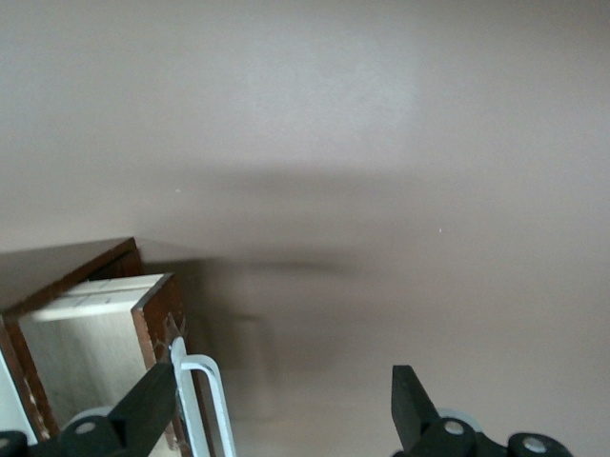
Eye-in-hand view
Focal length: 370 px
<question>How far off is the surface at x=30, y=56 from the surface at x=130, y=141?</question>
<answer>13.7 centimeters</answer>
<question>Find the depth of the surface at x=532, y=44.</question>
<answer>40.7 centimeters</answer>
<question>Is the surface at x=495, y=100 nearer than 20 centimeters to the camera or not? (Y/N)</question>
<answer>N</answer>
